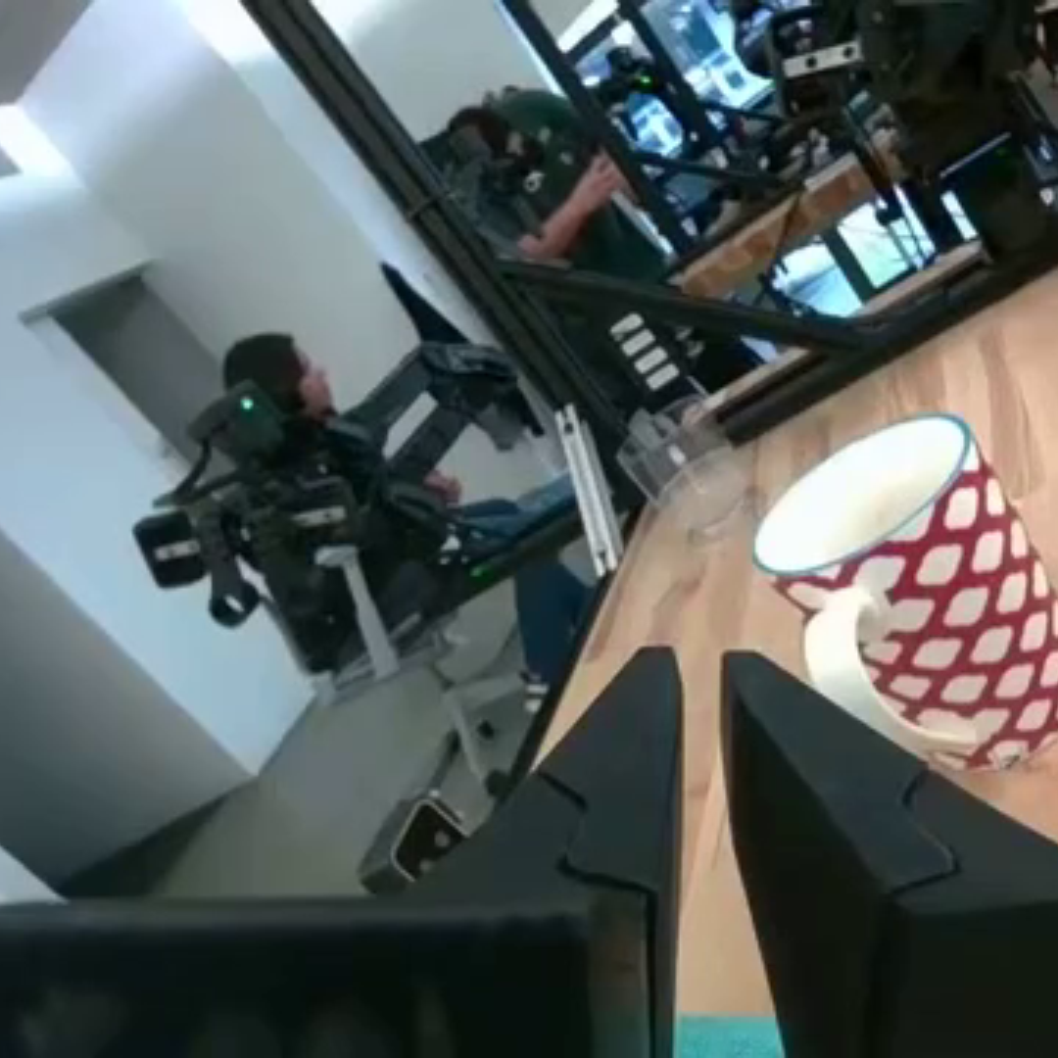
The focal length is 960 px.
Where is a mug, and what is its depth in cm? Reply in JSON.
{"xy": [891, 548], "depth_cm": 28.8}
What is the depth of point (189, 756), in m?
3.888
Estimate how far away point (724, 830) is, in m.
0.402
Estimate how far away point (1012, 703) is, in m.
0.316
